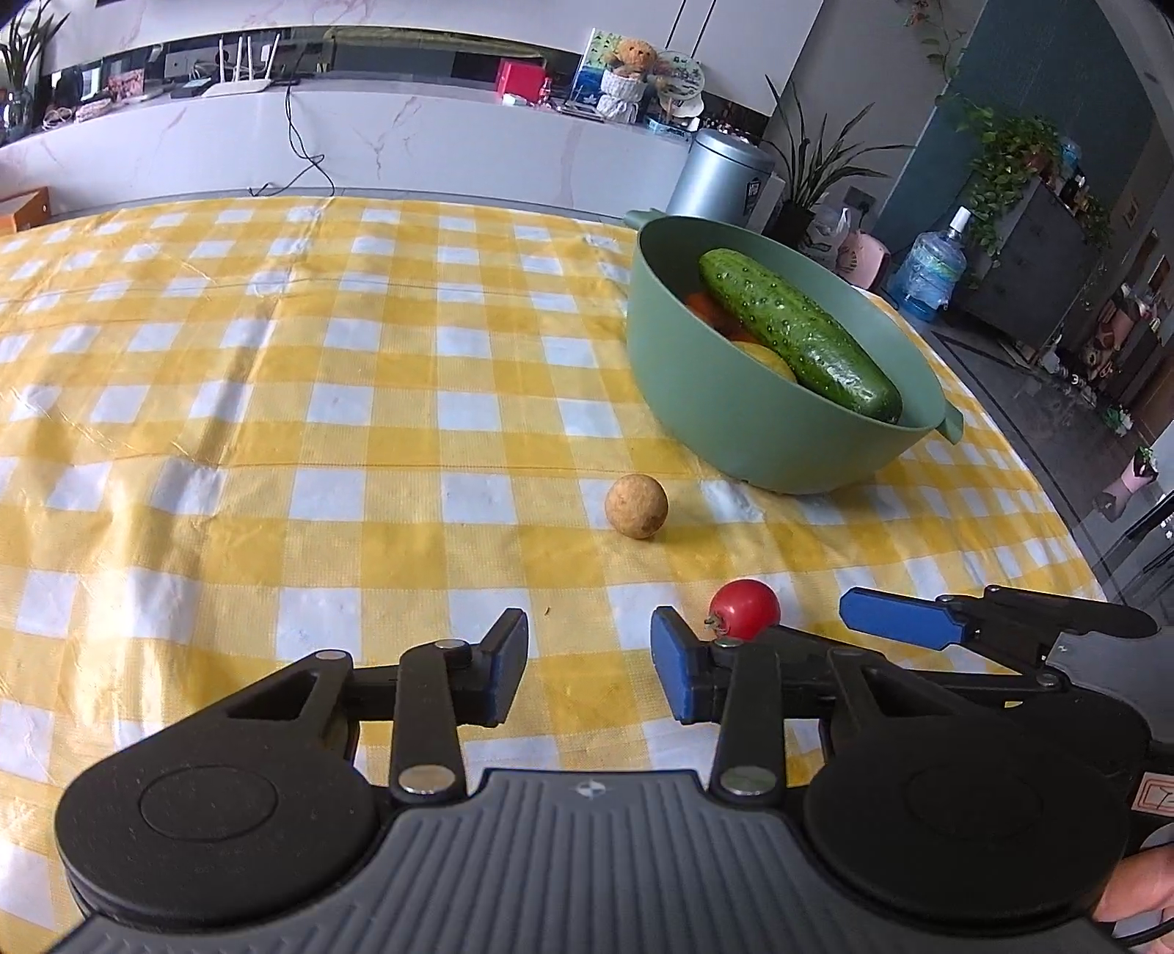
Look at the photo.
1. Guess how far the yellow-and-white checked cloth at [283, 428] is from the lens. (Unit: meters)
roughly 0.219 meters
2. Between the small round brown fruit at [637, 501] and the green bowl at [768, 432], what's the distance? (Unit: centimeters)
roughly 6.6 centimeters
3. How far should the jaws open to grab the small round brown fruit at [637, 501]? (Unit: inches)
roughly 1.0 inches
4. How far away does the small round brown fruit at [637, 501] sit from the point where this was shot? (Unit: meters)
roughly 0.222 meters
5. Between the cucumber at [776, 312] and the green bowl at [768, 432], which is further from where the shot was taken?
the cucumber
